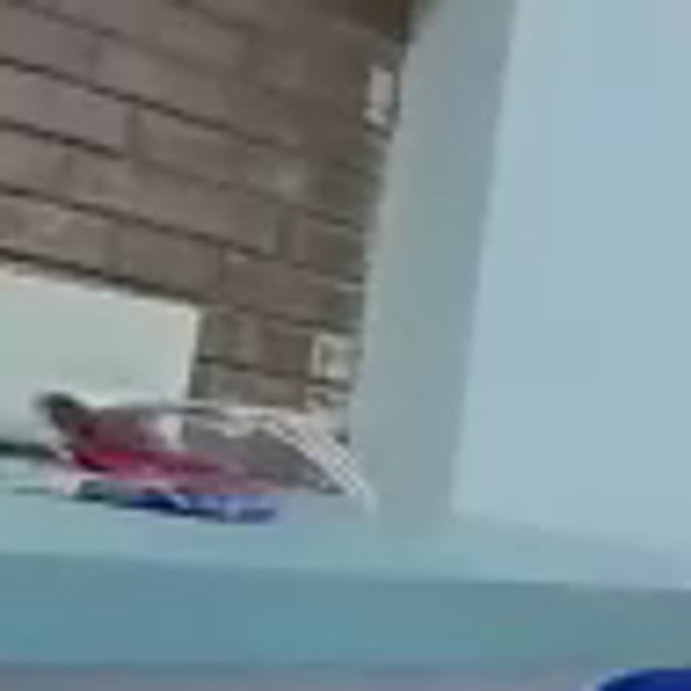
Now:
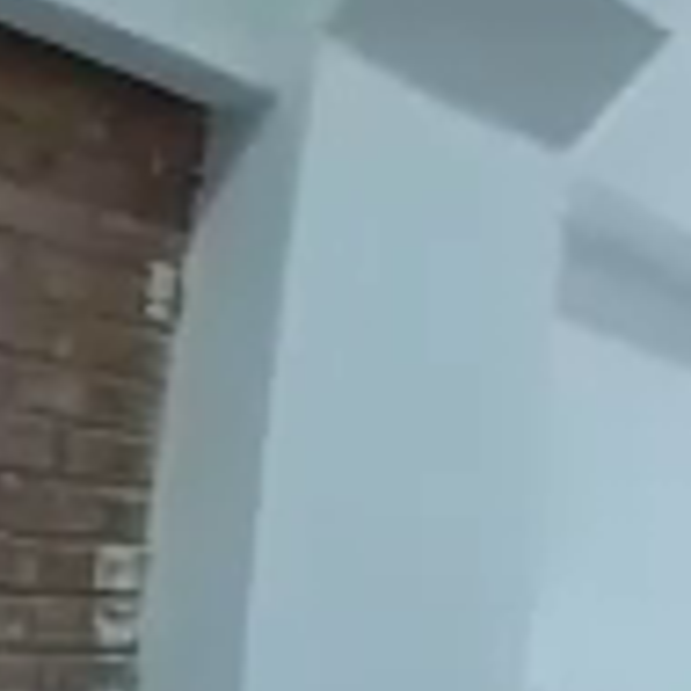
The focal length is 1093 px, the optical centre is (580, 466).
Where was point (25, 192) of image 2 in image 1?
out of view
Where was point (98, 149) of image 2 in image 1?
out of view
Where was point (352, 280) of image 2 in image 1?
[570, 78]
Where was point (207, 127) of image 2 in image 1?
out of view
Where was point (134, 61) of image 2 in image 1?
out of view
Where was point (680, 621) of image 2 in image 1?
out of view
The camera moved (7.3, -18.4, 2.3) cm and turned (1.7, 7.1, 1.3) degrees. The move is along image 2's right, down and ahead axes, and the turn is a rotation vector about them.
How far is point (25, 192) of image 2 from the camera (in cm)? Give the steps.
In image 1: out of view, so can't triangulate
Estimated depth ≈ 100.0 cm
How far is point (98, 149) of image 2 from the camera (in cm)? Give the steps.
In image 1: out of view, so can't triangulate
Estimated depth ≈ 106.0 cm
